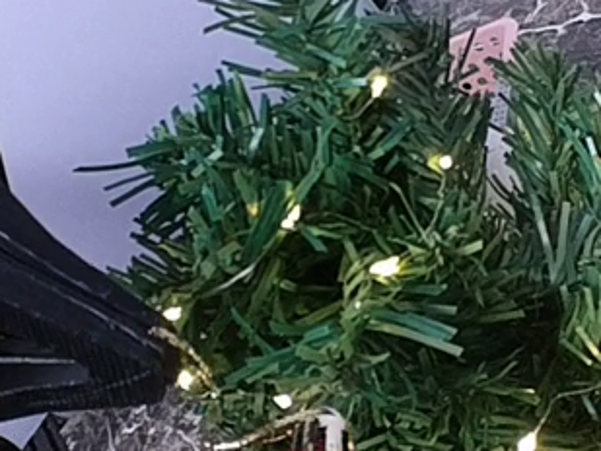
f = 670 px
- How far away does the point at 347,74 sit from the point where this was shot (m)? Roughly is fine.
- Approx. 0.16 m.
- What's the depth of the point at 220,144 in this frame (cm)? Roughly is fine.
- Approx. 17 cm.
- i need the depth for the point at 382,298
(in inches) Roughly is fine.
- Approx. 5 in.
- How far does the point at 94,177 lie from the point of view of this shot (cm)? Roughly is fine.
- Approx. 75 cm.
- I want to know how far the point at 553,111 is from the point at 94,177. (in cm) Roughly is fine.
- Approx. 65 cm.
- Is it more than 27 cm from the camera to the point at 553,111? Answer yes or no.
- No.
